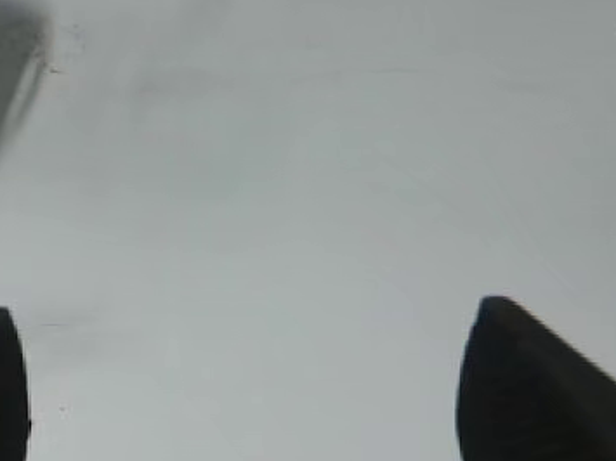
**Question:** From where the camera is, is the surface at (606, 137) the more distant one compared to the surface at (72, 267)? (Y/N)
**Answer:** Y

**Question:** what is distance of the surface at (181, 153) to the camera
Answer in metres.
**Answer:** approx. 0.409m

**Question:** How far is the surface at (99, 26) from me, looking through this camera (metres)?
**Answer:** approx. 0.460m

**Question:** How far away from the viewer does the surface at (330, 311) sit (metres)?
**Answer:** approx. 0.363m

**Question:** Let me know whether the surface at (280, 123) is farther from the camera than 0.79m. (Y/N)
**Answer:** N

